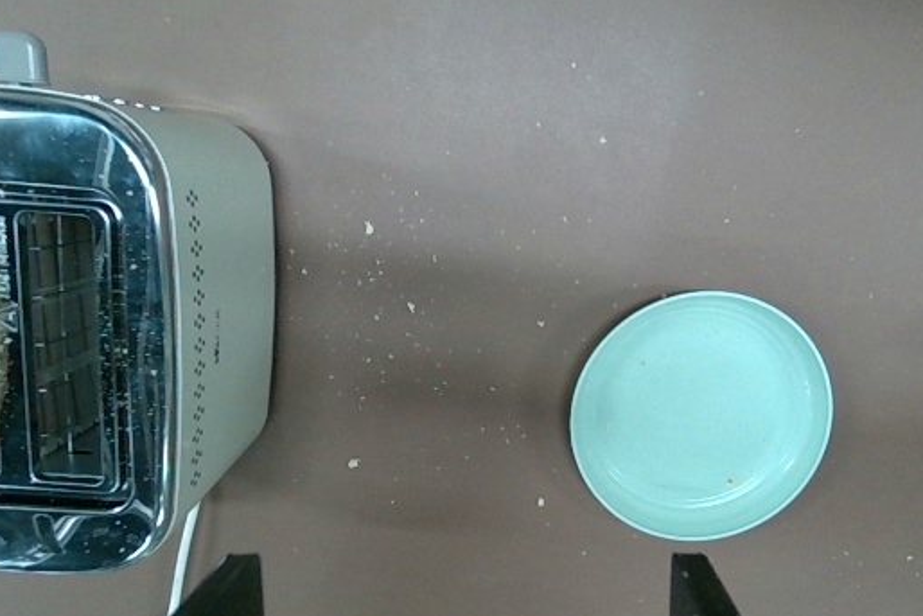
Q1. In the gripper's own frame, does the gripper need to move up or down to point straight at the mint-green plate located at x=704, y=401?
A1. down

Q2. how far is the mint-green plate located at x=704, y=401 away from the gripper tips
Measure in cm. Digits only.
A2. 40.5

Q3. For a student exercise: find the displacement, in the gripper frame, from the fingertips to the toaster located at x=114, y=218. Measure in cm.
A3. left: 17.7, up: 8.9, forward: 16.9

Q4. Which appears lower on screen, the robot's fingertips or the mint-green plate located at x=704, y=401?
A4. the robot's fingertips

